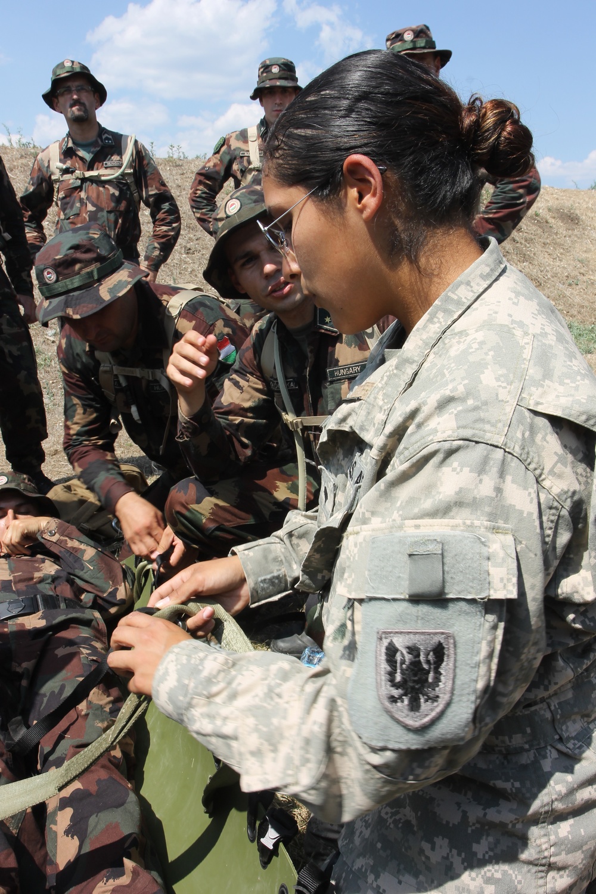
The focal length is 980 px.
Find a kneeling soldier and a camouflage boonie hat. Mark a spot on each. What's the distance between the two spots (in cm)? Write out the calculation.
Kneeling soldier: at (255, 394), depth: about 237.9 cm
Camouflage boonie hat: at (224, 228), depth: about 218.7 cm
Offset in the image plane: about 36.7 cm
Depth offset = 237.9 - 218.7 = 19.2 cm
Distance = sqrt(offset in the image plane^2 + depth offset^2) = sqrt(36.7^2 + 19.2^2) = 41.4 cm
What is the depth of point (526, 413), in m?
1.218
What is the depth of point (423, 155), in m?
1.311
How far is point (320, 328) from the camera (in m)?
2.261
